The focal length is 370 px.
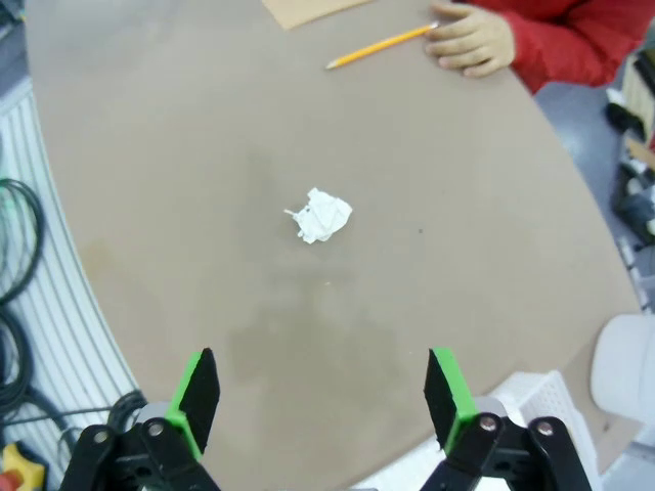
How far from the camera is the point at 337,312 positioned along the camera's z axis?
370 millimetres

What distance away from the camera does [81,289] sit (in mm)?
491

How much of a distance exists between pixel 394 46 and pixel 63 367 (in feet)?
2.217

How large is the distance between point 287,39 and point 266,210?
22.4 cm

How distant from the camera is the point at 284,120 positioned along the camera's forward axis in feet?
1.289

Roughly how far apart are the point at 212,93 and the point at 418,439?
0.451 metres

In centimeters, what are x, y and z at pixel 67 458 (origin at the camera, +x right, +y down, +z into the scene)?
(-43.8, 34.3, 44.6)

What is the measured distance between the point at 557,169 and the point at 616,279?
175 millimetres

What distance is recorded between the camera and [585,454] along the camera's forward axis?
0.973ft

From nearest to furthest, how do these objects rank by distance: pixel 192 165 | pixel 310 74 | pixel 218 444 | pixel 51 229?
pixel 218 444
pixel 192 165
pixel 310 74
pixel 51 229

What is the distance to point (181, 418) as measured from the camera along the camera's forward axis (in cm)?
9.6

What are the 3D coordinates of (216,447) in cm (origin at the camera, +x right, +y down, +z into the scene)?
(-11.7, 20.3, 34.3)

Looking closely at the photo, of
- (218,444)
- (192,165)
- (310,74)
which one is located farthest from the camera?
(310,74)

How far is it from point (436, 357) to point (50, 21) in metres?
0.699

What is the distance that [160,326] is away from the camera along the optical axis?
0.355 metres

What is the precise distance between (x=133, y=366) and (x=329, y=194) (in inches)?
10.90

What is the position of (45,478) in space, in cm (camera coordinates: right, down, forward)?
(-50.4, 40.0, 43.3)

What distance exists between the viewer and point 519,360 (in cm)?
37.7

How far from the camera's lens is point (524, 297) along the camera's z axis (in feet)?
1.269

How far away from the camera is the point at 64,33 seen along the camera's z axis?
39.3 cm

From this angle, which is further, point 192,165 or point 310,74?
point 310,74

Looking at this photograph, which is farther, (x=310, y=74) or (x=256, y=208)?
(x=310, y=74)
